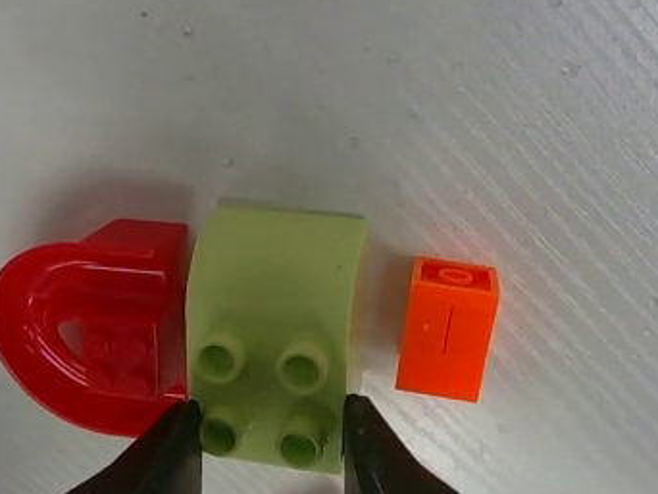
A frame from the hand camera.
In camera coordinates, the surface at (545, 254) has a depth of 0.15m.
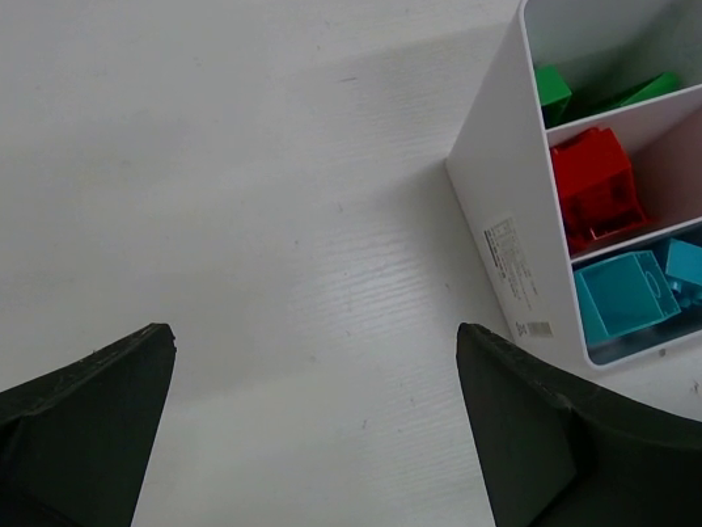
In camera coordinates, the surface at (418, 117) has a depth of 0.33m.
